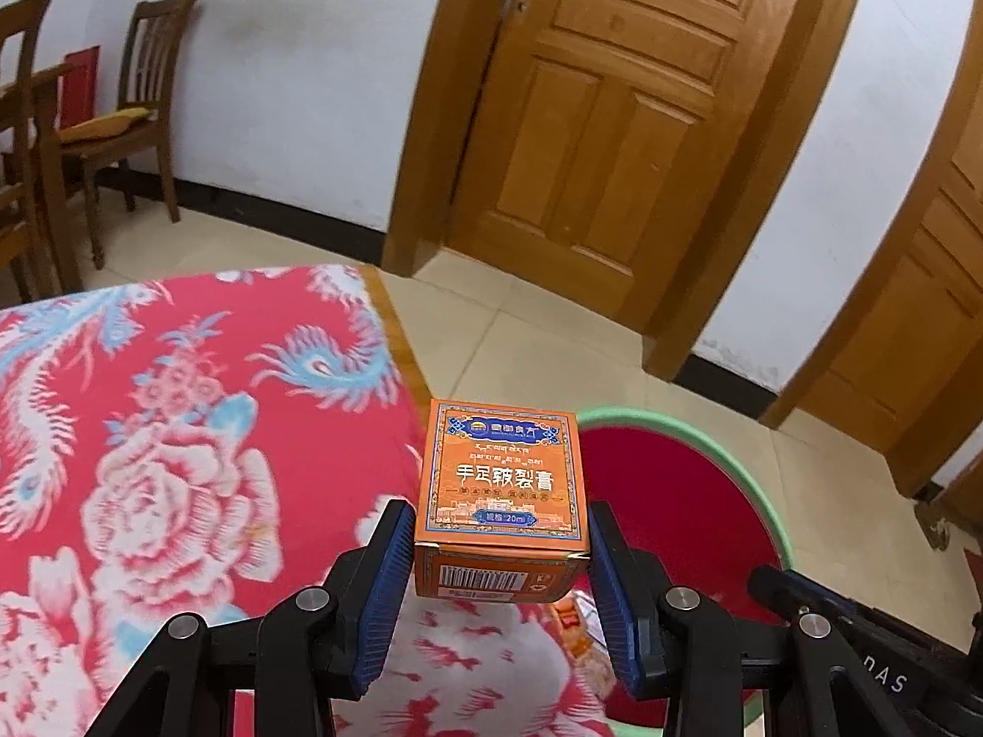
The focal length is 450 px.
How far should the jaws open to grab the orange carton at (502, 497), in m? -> It's about 0.04 m across.
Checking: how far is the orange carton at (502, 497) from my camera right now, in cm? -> Roughly 11 cm.
